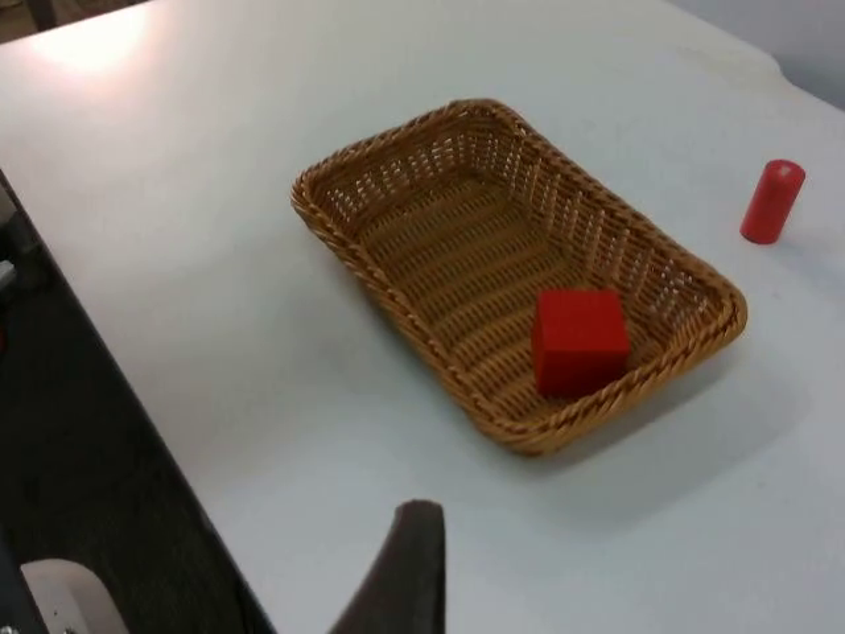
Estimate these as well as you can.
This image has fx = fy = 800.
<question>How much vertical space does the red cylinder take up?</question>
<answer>6.1 centimeters</answer>
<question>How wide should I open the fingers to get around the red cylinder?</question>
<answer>2.8 centimeters</answer>
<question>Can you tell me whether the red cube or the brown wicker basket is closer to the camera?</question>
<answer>the red cube</answer>
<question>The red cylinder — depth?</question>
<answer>59.0 centimeters</answer>
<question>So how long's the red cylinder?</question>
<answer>6.5 centimeters</answer>
